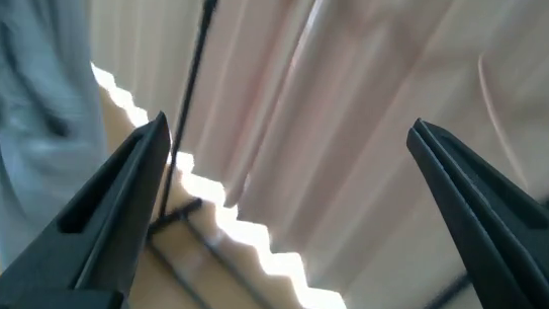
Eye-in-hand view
**Which one is closer to the lens, pixel <282, 165> or pixel <319, 88>, in this image?
A) pixel <319, 88> B) pixel <282, 165>**
A

**Which one is closer to the lens, pixel <113, 5> or pixel <310, 30>, in this image?
A) pixel <113, 5> B) pixel <310, 30>**
B

**Which one is closer to the lens, pixel <413, 187> or pixel <225, 308>, in this image?
A) pixel <413, 187> B) pixel <225, 308>**
A

**depth from camera for pixel <234, 195>
A) 186 centimeters B) 74 centimeters C) 46 centimeters D) 117 centimeters**
D

**Can you measure pixel <413, 187> to pixel <310, 30>?
A) 22 centimeters B) 45 centimeters C) 89 centimeters D) 178 centimeters**
B

**how far pixel <234, 195> from pixel <225, 308>
A) 37 centimeters B) 21 centimeters**
A

